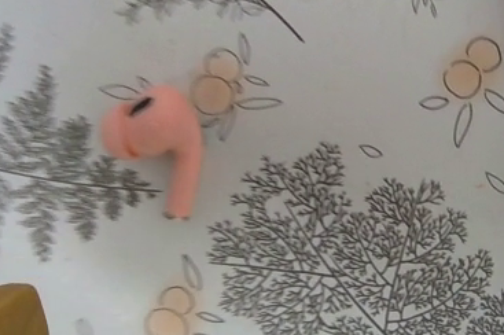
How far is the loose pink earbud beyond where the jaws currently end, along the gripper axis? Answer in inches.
1.5 inches
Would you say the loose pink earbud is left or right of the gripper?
Left
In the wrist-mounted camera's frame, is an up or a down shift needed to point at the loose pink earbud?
Up
